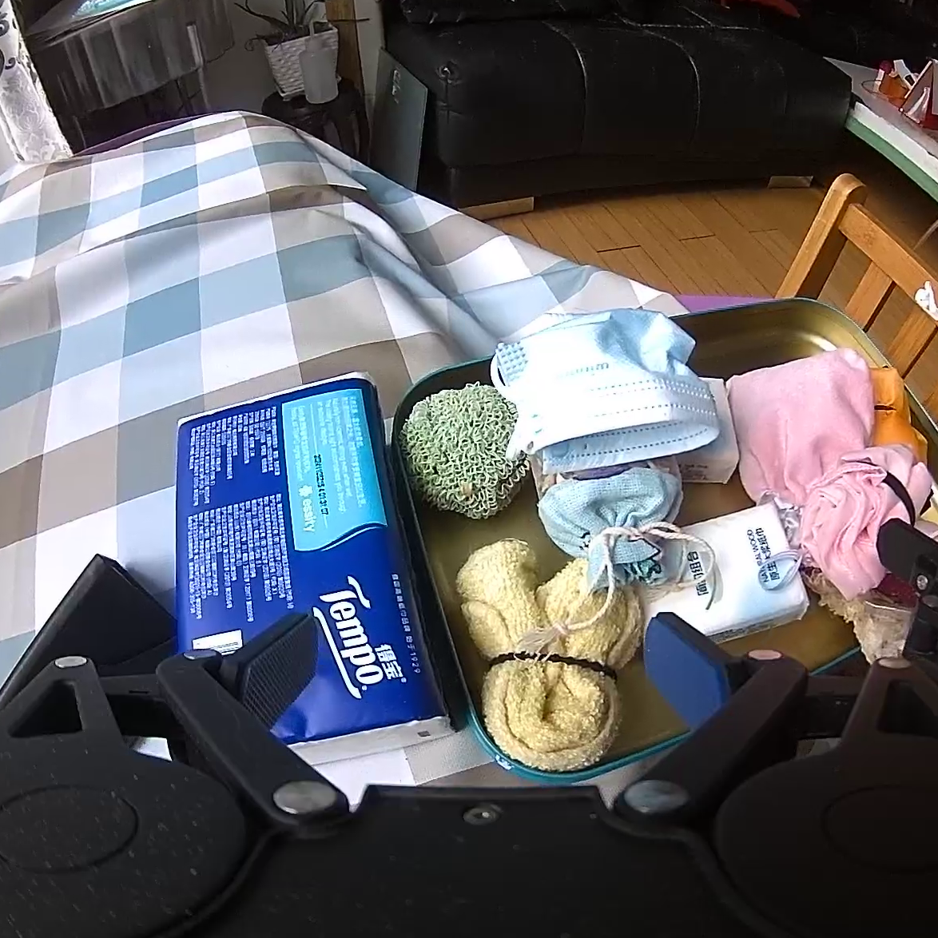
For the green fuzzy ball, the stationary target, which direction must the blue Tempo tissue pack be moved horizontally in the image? right
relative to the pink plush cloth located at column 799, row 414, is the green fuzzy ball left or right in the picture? left
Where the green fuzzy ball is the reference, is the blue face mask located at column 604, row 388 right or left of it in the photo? right
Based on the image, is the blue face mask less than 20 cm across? yes
